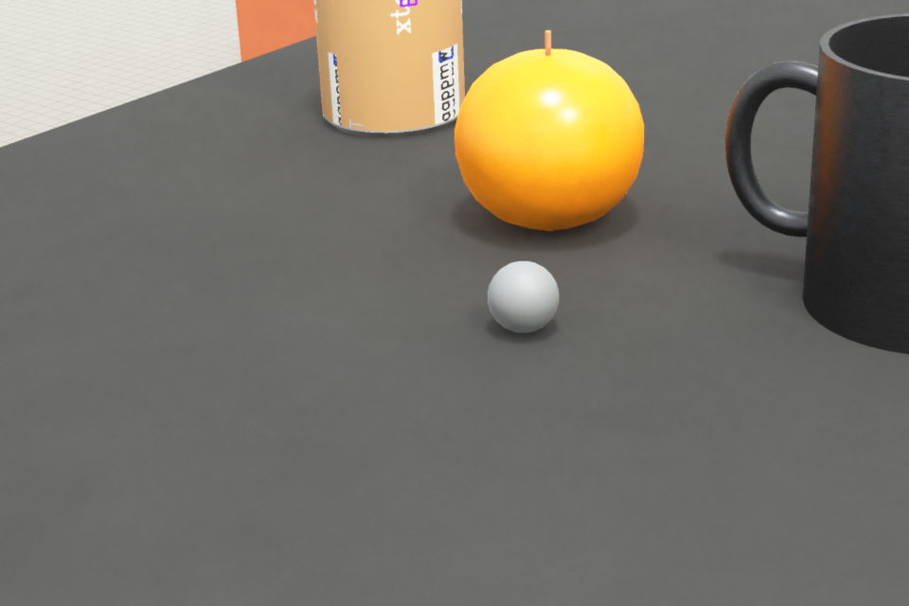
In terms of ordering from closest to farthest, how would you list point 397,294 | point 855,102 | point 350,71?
point 855,102, point 397,294, point 350,71

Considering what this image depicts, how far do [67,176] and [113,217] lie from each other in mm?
63

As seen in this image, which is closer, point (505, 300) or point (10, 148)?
point (505, 300)

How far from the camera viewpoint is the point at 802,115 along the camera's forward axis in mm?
785

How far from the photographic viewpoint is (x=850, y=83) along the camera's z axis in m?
0.53

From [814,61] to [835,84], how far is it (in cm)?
34.3

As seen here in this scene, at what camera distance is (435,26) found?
758 mm

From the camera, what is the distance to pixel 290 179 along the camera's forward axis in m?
0.73

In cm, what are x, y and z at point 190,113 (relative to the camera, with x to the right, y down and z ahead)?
(-14.0, -10.1, 82.4)

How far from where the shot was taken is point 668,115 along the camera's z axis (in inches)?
31.26

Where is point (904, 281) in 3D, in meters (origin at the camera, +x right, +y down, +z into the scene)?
(0.157, -0.007, 0.541)

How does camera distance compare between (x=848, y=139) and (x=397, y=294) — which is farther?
(x=397, y=294)

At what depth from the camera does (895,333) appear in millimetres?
551

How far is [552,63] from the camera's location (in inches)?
24.98

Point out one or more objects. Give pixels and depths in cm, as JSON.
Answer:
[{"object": "ball", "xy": [523, 296], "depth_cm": 56.2}]

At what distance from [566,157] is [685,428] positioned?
0.495 ft

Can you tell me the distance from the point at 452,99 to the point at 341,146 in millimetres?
62

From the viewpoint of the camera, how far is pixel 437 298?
60.7 cm
